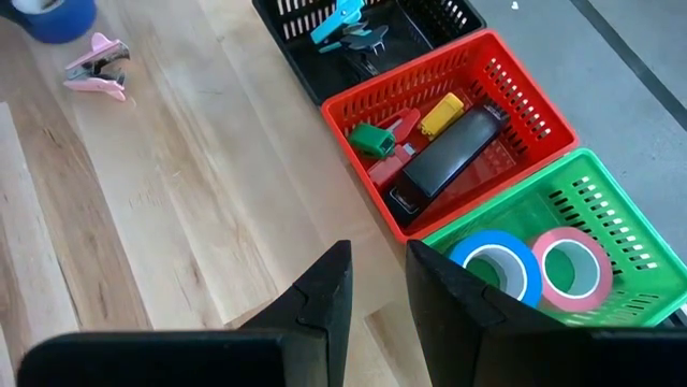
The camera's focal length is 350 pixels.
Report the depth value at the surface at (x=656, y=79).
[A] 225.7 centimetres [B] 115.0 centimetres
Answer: B
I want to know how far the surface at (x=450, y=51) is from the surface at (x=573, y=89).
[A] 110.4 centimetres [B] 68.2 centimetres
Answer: A
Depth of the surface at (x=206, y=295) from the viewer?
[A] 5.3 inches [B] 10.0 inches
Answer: B
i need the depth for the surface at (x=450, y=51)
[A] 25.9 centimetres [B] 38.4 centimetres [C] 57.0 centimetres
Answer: A
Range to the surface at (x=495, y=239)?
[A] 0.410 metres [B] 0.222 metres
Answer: B
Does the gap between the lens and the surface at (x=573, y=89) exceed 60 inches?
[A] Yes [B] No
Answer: B
